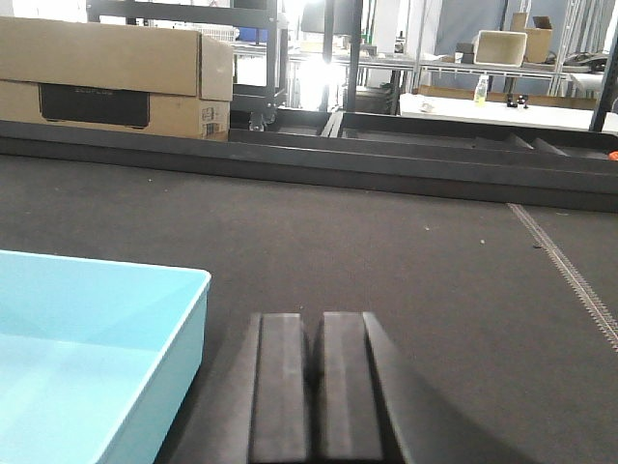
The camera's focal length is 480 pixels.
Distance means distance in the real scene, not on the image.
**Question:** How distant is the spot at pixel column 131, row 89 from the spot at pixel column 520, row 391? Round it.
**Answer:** 90 centimeters

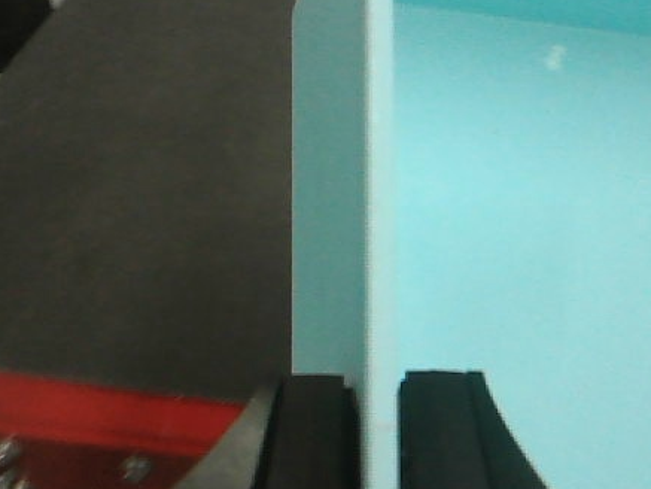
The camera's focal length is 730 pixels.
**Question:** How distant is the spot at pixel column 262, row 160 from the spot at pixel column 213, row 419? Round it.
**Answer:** 33 centimeters

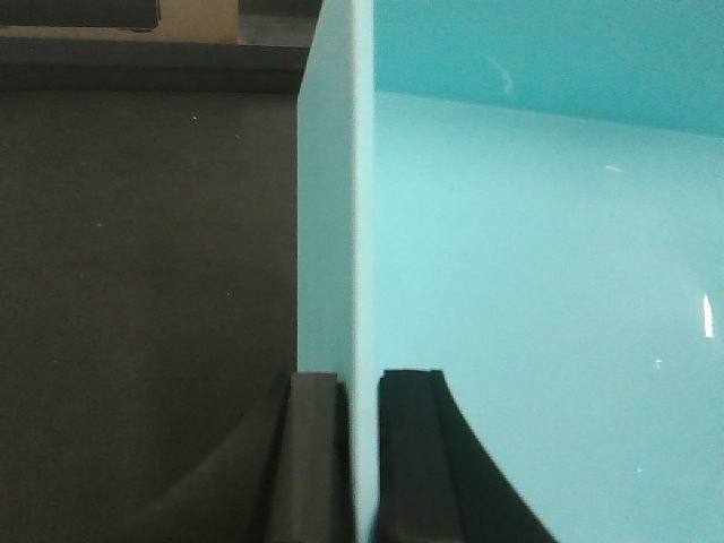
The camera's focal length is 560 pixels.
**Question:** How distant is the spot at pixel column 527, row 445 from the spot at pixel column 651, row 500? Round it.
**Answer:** 6 centimeters

